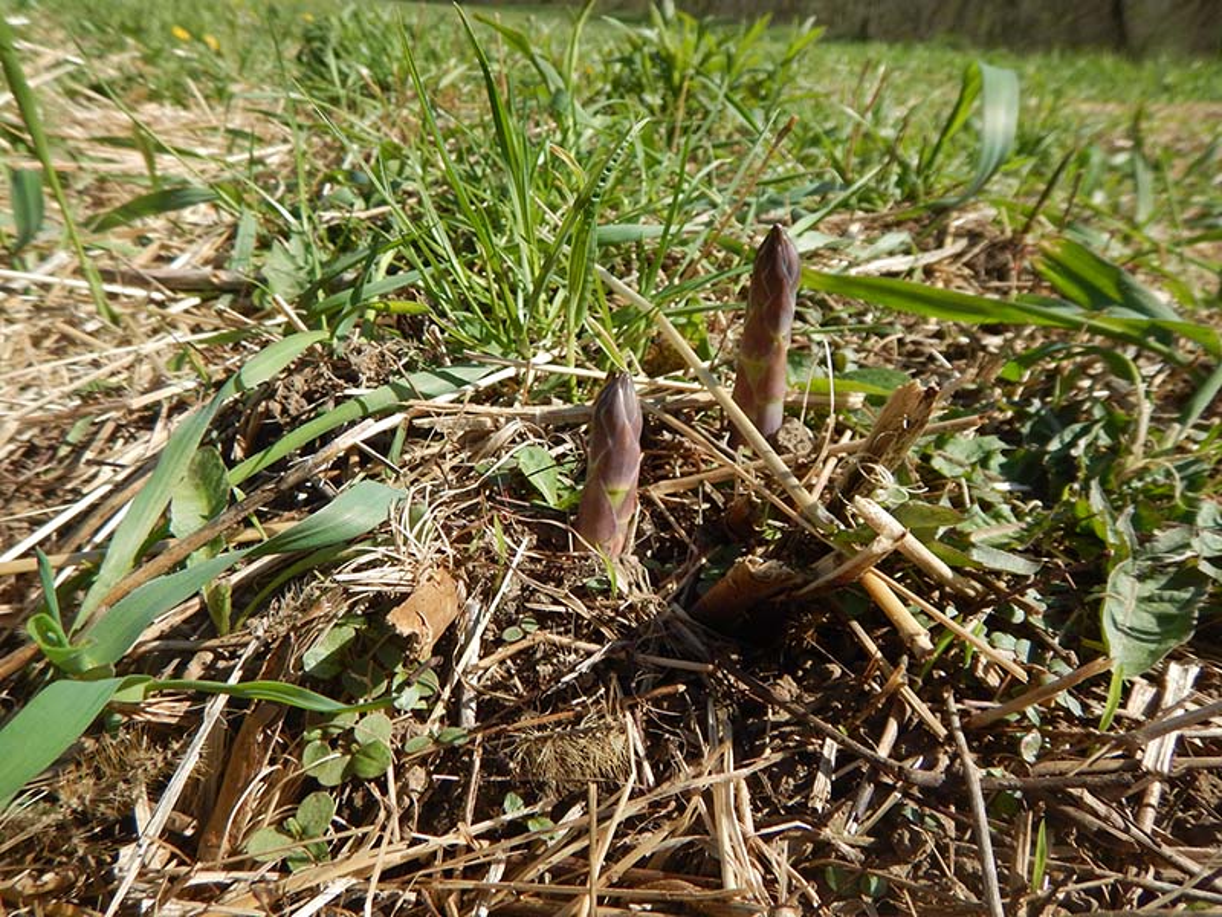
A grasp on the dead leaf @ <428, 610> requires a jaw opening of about 14 millimeters.
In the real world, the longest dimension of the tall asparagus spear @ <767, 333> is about 70 millimeters.
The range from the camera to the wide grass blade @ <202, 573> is 274 millimeters.
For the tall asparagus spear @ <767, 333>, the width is 14 millimeters.
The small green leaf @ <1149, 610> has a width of 28 millimeters.
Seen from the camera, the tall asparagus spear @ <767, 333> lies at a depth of 330 millimeters.
